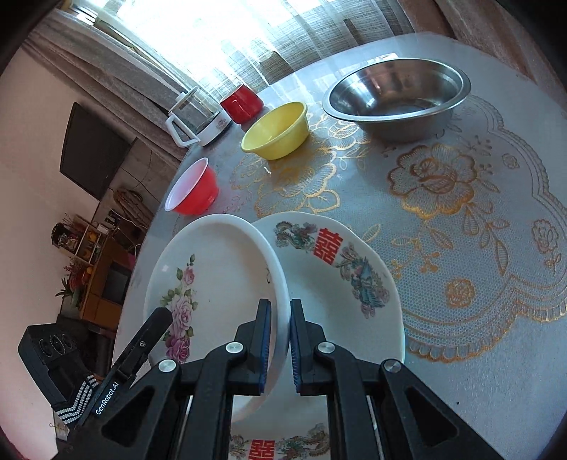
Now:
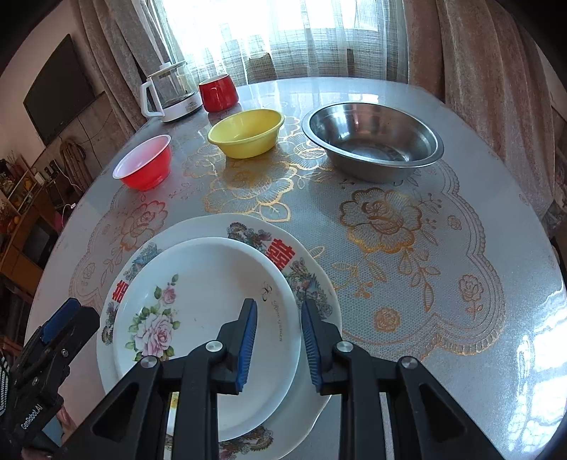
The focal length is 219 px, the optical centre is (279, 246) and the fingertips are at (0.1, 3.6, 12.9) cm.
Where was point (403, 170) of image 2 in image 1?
[438, 117]
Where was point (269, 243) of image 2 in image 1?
[316, 234]
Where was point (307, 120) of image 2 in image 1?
[326, 100]
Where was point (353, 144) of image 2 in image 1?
[383, 109]
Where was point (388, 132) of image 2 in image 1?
[412, 85]
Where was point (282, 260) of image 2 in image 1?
[332, 250]
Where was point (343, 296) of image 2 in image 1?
[409, 275]
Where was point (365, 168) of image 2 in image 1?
[399, 128]
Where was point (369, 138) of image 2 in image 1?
[397, 98]
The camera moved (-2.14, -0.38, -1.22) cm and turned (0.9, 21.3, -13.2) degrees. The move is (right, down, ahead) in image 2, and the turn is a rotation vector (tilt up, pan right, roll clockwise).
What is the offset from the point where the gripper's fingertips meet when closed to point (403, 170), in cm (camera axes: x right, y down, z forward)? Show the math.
Match in image 1: (438, 117)
Lens distortion: too large to triangulate
Depth by eye ≈ 18.8 cm
Right of the camera ≈ 12.7 cm
Down from the camera ≈ -7.8 cm
From the fingertips = (right, down, depth) − fingertips = (12.7, -7.8, 18.8) − (0.1, 3.6, 12.9) = (12.6, -11.4, 5.9) cm
If I closed now, would that point be between the fingertips? no
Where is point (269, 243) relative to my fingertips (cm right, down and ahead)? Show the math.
Match in image 1: (316, 234)
Lens distortion: small
Corrected for the turn = (316, 234) rotated by (-0.9, -21.3, 13.2) degrees = (236, 237)
Disparity in x = 236 − 269 = -33 px
Pixels from centre = 236 − 279 = -43 px
Depth = (focal length × move right − pixels from centre × move ahead) ÷ disparity = (219 × (-2.14) − (-43) × (-1.22)) ÷ (-33) = (-468.66 − 52.46) ÷ (-33) = -521.12 ÷ (-33) = 15.8 cm
Right of the camera = (x − centre x) × depth ÷ focal length = (269 − 279) × 15.8 ÷ 219 = -0.7 cm
Down from the camera = (y − centre y) × depth ÷ focal length = (243 − 246) × 15.8 ÷ 219 = -0.2 cm
From the fingertips = (right, down, depth) − fingertips = (-0.7, -0.2, 15.8) − (0.1, 3.6, 12.9) = (-0.8, -3.8, 2.9) cm
If I closed now, would that point be between the fingertips? no
